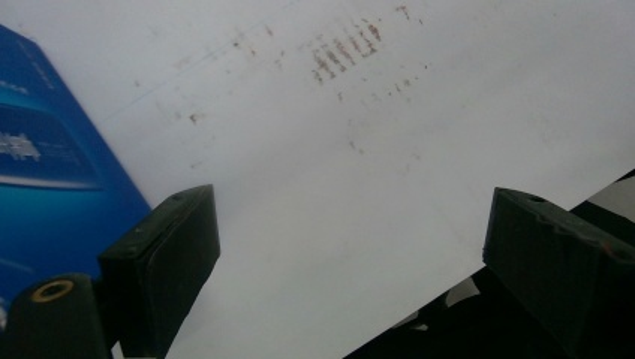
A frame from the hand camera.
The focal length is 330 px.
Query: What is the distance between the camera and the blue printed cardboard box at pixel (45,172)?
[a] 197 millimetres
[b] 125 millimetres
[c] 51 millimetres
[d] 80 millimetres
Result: a
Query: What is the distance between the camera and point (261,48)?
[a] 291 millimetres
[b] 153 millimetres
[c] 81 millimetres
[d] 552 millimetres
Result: a
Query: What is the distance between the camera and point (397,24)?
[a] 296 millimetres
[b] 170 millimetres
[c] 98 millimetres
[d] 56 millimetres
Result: a
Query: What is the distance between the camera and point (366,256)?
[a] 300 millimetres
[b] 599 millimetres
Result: a
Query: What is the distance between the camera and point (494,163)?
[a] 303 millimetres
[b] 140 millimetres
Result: a
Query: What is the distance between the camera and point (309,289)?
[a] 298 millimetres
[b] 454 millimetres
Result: a
